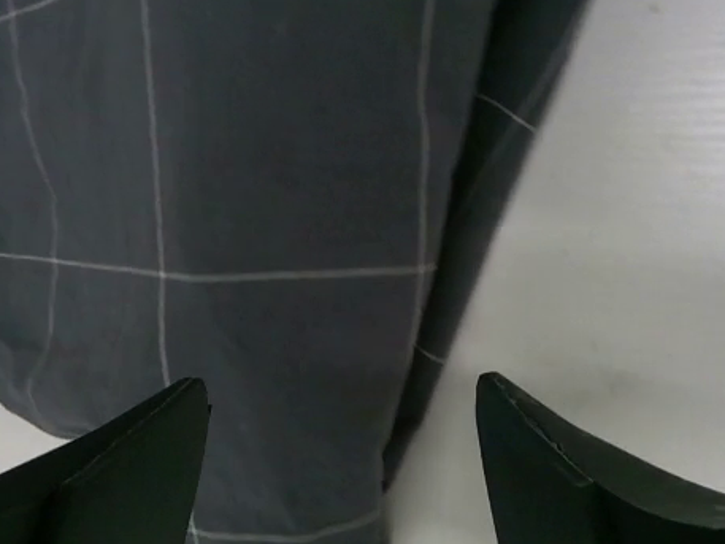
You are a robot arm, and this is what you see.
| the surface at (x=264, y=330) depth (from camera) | 225 millimeters. |
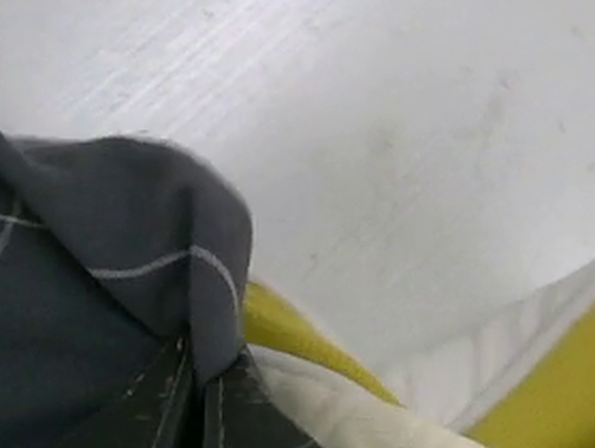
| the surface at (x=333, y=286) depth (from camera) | 375 millimeters. |
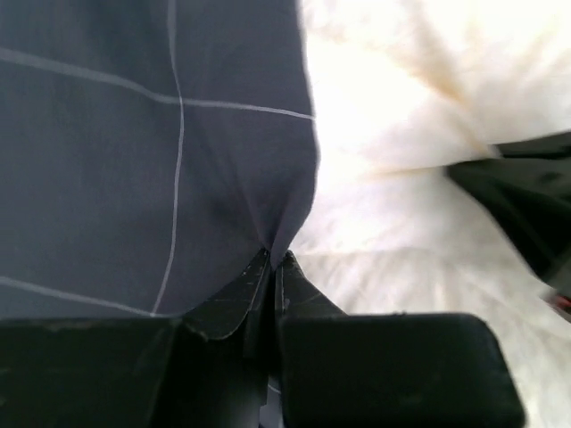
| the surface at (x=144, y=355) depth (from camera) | 32 millimeters. |
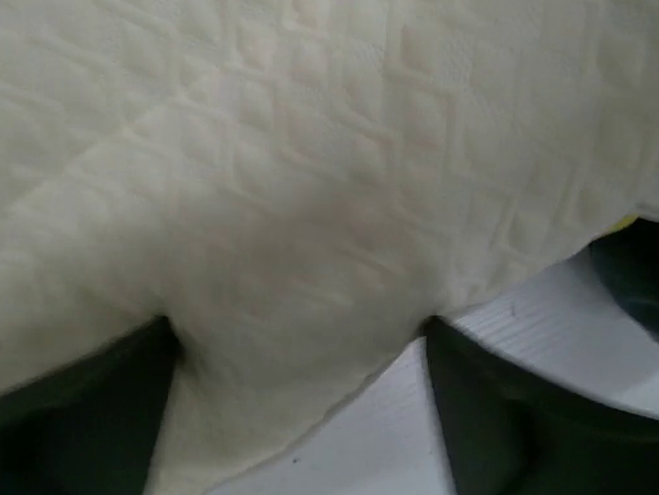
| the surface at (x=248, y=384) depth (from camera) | 143 millimeters. |
